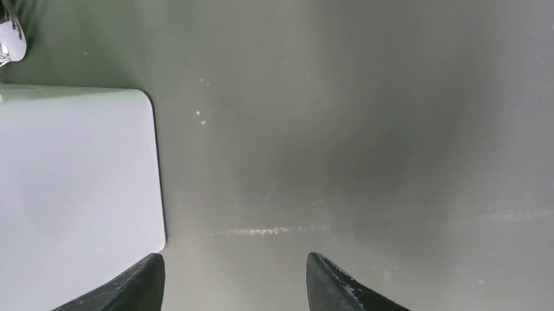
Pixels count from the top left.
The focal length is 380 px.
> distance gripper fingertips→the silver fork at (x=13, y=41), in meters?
0.195 m
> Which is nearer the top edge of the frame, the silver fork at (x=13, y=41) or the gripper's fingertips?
the silver fork at (x=13, y=41)
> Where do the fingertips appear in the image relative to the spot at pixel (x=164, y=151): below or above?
below
